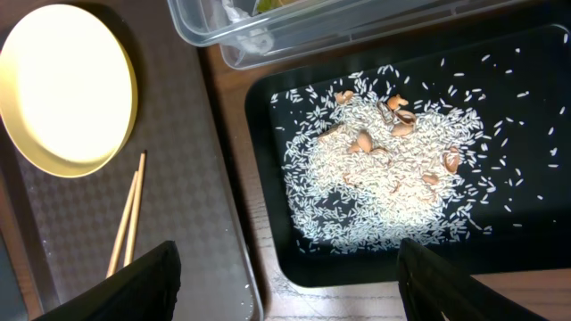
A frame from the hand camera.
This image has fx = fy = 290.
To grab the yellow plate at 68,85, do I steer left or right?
Compared with the jaws, the yellow plate at 68,85 is off to the left.
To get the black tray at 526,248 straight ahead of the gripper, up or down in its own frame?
To aim directly at the black tray at 526,248, the end effector must shift, in its own frame, down.
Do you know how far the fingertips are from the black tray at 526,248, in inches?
The straight-line distance between the gripper tips and the black tray at 526,248 is 9.7 inches.
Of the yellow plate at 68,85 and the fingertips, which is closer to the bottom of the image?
The fingertips are closer to the bottom edge than the yellow plate at 68,85.
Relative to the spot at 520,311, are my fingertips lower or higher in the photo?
In the photo, the fingertips appear higher than the spot at 520,311.
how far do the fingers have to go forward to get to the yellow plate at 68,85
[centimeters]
Looking down the gripper's axis, the fingertips are behind the yellow plate at 68,85 by 26.4 centimeters.
